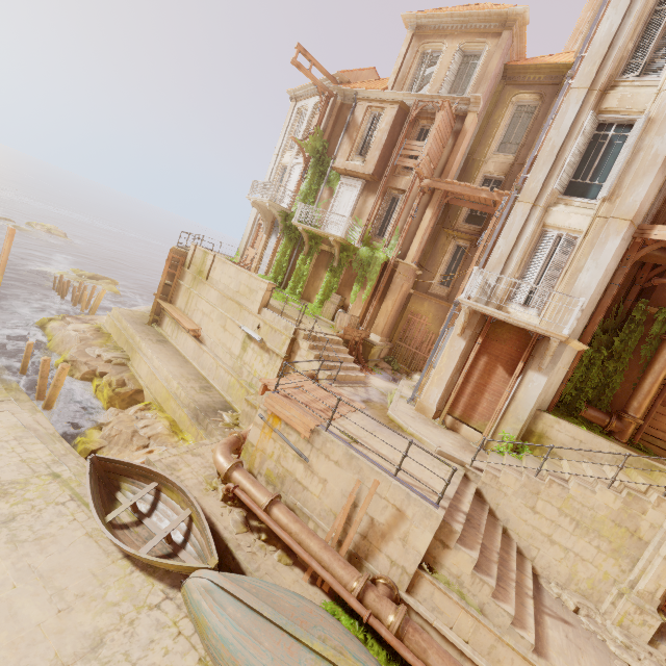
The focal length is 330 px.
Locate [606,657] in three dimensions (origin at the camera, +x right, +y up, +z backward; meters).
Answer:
(5.69, -6.75, -6.93)

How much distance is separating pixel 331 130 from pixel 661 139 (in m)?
15.9

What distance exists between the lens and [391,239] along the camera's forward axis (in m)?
18.3

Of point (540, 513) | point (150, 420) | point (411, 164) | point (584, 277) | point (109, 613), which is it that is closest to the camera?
point (109, 613)

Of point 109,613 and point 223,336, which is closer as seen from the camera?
point 109,613

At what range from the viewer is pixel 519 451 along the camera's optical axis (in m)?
11.1

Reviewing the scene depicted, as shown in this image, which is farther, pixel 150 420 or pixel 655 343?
pixel 150 420

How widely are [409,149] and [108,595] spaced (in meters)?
21.3

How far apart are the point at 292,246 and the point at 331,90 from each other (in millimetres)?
9902

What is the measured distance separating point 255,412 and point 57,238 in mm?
54620

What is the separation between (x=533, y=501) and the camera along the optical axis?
879 centimetres

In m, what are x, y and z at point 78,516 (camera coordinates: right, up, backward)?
(-6.71, -4.84, -8.78)

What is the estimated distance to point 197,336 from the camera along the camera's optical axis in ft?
59.1

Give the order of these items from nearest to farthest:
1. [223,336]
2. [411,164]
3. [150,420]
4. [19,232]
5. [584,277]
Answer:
[584,277] < [150,420] < [223,336] < [411,164] < [19,232]

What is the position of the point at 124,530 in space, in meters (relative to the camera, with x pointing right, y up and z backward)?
(-5.42, -5.13, -8.66)

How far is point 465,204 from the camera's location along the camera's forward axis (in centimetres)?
1739

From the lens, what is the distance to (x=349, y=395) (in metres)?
12.0

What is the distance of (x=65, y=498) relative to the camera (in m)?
9.27

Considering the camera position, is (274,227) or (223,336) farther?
(274,227)

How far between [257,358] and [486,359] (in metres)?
9.32

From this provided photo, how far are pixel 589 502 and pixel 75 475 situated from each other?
14456 mm

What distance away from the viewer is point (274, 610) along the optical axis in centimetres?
627

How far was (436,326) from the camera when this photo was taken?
1809cm
